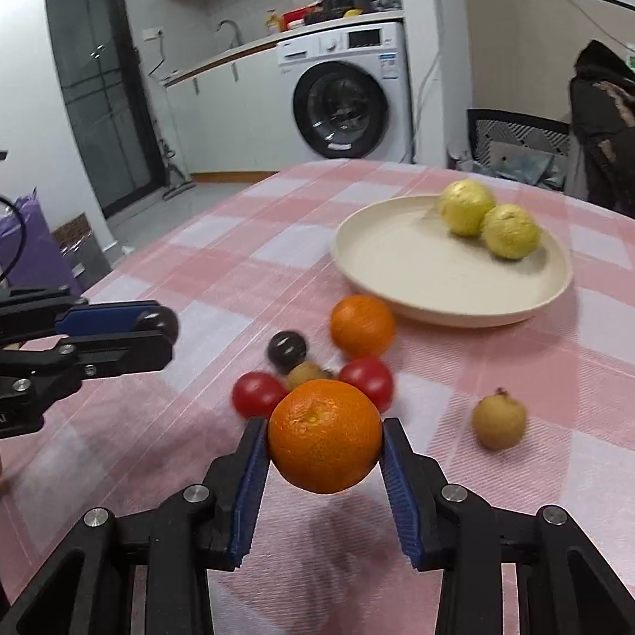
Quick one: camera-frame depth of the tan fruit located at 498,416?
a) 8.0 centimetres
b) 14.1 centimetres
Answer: b)
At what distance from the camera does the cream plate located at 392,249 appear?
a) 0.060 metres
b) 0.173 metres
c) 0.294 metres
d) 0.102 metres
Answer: c)
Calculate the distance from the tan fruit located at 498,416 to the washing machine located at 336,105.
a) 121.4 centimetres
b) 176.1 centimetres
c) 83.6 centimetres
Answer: b)
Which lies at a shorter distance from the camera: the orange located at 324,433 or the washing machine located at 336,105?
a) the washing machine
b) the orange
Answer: b)
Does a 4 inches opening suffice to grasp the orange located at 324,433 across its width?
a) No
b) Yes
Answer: b)
